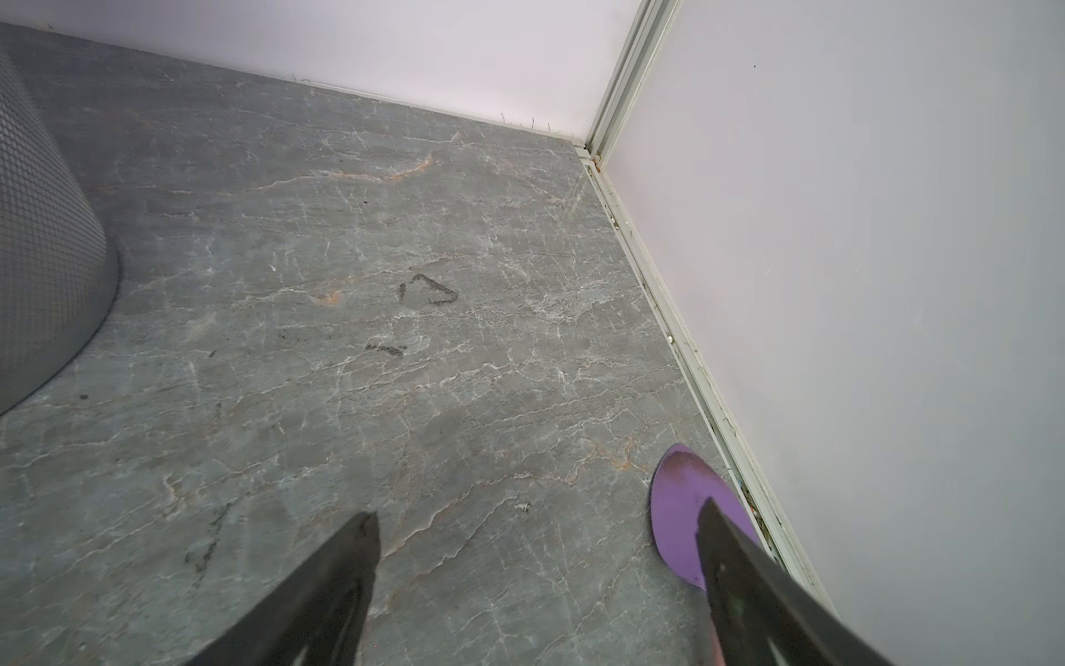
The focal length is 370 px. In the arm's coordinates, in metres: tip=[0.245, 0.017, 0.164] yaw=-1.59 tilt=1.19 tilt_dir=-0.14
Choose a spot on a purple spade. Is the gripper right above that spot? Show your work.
Purple spade: pixel (685, 482)
Spot straight below the gripper: (455, 602)
Error right in the image ≈ 0.160 m
Error up in the image ≈ 0.072 m
Image right, in the arm's axes = (cos(yaw), sin(yaw)) = (cos(-1.59), sin(-1.59)) = (-0.019, -1.000)
Image up, in the arm's axes = (-sin(yaw), cos(yaw)) = (1.000, -0.019)
Move = error right × image right + error up × image up = 0.160 × (-0.019, -1.000) + 0.072 × (1.000, -0.019) = (0.069, -0.161) m
New position = tip + move = (0.245, 0.017) + (0.069, -0.161) = (0.314, -0.144) m
Length of the move = √(0.069² + (-0.161)²) = 0.175 m
Lined up (within 0.02 m)? 0.175 ≥ 0.02, so no
